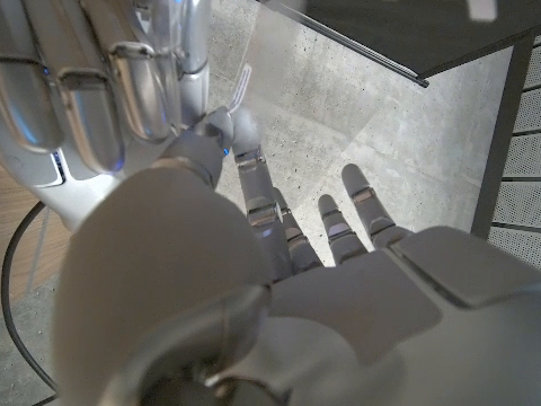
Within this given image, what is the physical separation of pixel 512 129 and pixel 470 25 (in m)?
0.849

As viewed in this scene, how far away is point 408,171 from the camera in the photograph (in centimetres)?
100.1

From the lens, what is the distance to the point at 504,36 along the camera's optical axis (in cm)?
57.9

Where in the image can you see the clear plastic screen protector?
(300,102)

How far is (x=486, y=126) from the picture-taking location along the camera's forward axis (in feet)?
3.545

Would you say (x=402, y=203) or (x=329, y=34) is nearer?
(x=329, y=34)

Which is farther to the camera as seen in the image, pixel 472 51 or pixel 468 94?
pixel 468 94

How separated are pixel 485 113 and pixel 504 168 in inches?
10.79

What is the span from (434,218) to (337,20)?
2.695ft

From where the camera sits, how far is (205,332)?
0.153ft

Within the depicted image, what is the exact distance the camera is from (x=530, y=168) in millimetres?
1066

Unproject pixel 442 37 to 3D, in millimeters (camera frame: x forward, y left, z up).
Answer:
(642, -444, 390)

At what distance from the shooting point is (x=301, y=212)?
0.913m

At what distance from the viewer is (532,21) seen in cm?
52.2

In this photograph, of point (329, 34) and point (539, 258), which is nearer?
point (329, 34)

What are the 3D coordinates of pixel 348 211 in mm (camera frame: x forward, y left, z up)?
(949, -301, -31)

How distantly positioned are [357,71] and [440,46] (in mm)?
256

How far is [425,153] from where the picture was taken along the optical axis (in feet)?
3.318
